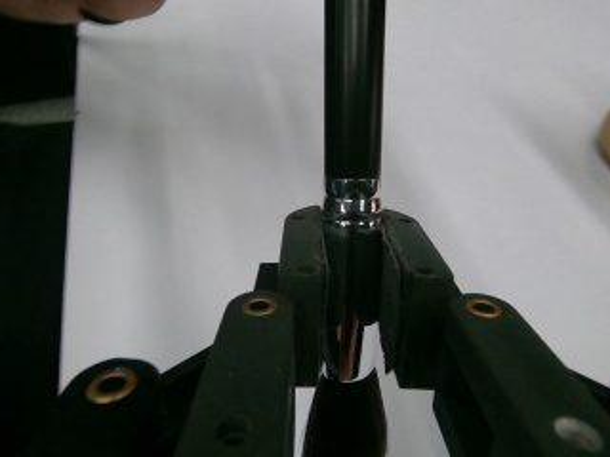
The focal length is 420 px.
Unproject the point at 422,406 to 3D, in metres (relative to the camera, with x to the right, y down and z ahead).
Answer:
(0.047, 0.071, 0.163)

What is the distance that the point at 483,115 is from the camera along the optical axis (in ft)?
0.90

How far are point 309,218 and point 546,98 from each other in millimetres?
261

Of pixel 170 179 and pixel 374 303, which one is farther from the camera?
pixel 170 179

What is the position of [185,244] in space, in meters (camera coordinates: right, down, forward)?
(-0.060, 0.008, 0.210)

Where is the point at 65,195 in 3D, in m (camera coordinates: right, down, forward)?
(-0.132, -0.018, 0.230)

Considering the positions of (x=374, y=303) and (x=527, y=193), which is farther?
(x=527, y=193)

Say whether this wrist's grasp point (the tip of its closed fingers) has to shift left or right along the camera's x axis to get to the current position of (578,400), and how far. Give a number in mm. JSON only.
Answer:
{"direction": "right", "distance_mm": 24}

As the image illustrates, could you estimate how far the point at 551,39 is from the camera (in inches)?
13.23

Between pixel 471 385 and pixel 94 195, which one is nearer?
pixel 471 385

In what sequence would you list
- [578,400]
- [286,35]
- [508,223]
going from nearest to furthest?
[578,400], [508,223], [286,35]

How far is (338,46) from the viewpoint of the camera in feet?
0.29

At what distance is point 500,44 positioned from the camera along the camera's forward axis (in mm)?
329

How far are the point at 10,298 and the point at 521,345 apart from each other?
0.707 ft

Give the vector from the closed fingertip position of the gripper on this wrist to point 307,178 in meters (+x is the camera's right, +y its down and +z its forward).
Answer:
(-0.009, -0.035, 0.126)

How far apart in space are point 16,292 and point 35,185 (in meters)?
0.07

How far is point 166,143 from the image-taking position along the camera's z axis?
254 millimetres

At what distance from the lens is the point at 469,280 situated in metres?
0.20

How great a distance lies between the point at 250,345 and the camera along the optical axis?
0.208ft

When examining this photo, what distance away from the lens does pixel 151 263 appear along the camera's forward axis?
0.20 meters

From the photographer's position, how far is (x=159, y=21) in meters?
0.34

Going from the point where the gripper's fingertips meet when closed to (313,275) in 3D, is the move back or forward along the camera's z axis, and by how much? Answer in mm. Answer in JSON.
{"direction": "back", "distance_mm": 35}

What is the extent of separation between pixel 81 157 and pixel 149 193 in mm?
55

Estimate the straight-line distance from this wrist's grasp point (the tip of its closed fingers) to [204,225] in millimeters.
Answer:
122

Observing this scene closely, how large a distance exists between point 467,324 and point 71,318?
0.18m

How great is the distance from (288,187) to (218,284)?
0.07 metres

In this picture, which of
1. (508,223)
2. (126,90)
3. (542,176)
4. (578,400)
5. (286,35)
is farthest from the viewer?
(286,35)
